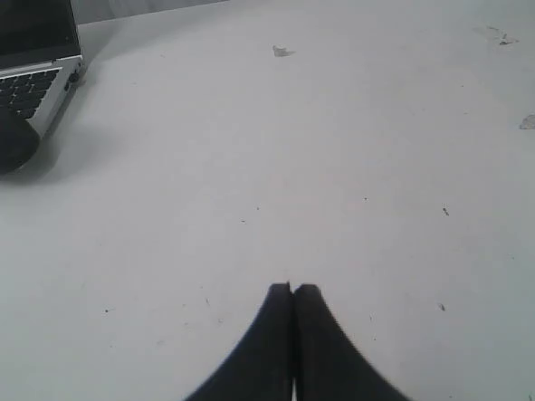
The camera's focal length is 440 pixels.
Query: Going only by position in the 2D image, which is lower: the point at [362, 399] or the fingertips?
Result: The point at [362, 399]
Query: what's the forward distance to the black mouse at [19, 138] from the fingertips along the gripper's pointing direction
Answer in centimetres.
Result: 30.3 cm
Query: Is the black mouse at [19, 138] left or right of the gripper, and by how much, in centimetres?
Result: Left: 24.8 cm
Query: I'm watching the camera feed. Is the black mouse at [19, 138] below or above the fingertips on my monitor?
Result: Above
